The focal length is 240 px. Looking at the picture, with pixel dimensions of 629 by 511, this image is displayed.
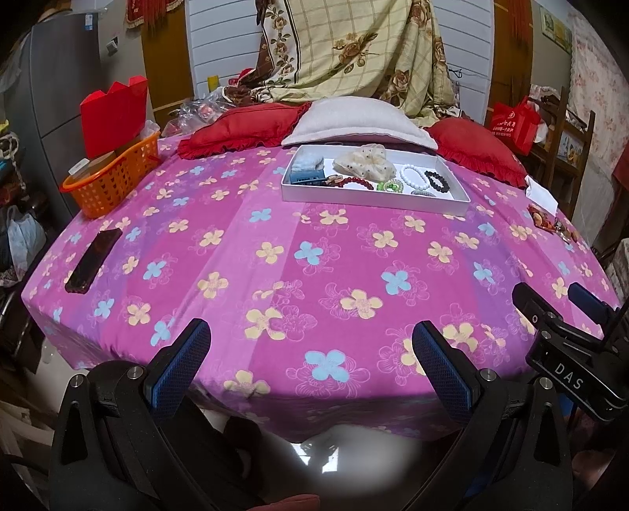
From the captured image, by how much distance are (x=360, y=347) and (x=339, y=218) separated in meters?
0.210

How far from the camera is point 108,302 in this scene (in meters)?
0.260

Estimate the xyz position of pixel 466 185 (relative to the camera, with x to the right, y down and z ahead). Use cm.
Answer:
(35.3, -16.2, 45.0)

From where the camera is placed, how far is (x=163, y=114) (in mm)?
1132

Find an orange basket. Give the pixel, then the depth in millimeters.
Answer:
(112, 179), 405 millimeters

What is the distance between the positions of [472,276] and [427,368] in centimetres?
25.1

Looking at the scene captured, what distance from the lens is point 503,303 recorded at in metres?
0.239

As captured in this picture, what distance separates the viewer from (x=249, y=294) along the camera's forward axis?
273mm

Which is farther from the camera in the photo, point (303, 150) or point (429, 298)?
point (303, 150)

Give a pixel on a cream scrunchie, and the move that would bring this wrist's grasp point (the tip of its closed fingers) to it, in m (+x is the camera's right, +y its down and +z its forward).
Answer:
[364, 161], offset (0.108, -0.227, 0.323)

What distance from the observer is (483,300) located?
24.8 cm

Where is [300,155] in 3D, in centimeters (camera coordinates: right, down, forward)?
(-2.2, -20.8, 46.5)

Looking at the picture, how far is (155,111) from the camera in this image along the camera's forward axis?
1106 mm

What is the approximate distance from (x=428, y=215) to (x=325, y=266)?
214 millimetres

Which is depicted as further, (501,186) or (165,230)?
(501,186)

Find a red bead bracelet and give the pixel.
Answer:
[356, 181]

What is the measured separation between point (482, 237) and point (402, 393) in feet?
0.975

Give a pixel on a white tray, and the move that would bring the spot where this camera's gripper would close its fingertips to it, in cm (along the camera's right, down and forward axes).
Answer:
(374, 199), offset (10.5, -13.1, 25.5)

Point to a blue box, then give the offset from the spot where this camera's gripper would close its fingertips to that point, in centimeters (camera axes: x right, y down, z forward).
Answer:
(307, 177), offset (-0.6, -17.7, 28.6)

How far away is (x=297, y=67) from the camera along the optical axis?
907 millimetres

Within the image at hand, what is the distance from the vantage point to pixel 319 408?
19.5 centimetres

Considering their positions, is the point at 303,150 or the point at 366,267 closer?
the point at 366,267

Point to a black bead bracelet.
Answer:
[437, 182]
